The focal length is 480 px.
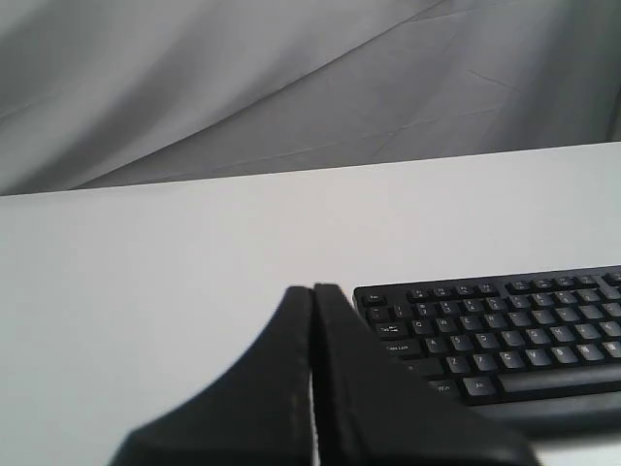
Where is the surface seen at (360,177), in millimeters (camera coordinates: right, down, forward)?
(67, -45, 620)

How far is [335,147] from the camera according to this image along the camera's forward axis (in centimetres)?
101.6

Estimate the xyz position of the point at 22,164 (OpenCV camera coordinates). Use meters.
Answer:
(-0.501, -0.082, 0.846)

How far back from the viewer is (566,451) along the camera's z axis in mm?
297

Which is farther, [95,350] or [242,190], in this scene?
[242,190]

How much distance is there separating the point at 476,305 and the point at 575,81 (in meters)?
0.83

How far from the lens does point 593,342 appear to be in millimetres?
346

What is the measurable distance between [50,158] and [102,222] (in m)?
0.39

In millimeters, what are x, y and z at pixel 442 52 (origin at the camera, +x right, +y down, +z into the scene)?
(266, -314, 954)

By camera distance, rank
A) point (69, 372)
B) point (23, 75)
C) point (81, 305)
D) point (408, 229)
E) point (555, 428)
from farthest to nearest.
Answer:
point (23, 75) > point (408, 229) > point (81, 305) > point (69, 372) > point (555, 428)

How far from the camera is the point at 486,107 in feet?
3.36

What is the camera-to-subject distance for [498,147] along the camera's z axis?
1071 millimetres

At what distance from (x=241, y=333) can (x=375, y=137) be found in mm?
712

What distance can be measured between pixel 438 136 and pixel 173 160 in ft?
1.85

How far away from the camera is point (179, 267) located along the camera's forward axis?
47.6 centimetres

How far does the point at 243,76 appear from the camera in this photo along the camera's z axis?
88.6 centimetres

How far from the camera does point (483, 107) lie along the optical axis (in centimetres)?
102.4

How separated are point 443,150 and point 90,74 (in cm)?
72.3

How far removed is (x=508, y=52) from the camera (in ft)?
3.16

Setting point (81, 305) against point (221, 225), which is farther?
point (221, 225)

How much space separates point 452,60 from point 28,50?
2.491 feet

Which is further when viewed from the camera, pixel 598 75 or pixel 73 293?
pixel 598 75

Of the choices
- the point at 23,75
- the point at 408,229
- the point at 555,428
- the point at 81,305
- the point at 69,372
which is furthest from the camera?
the point at 23,75
